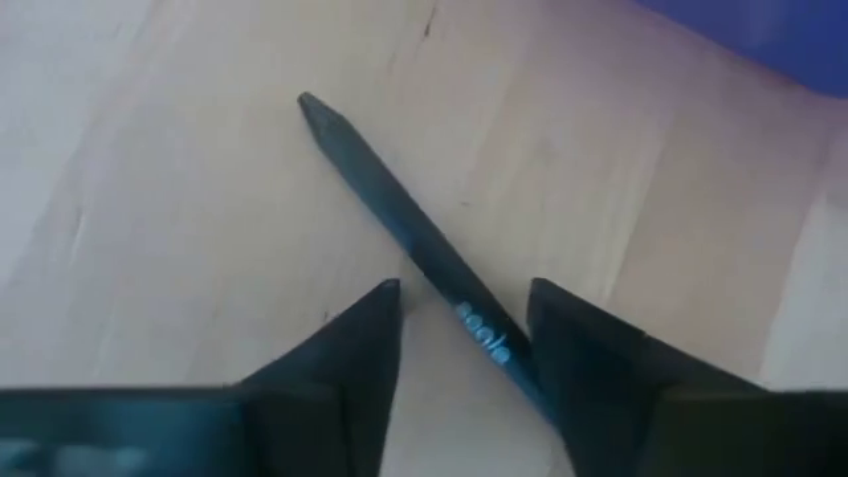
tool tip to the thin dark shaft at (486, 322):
0.7 in
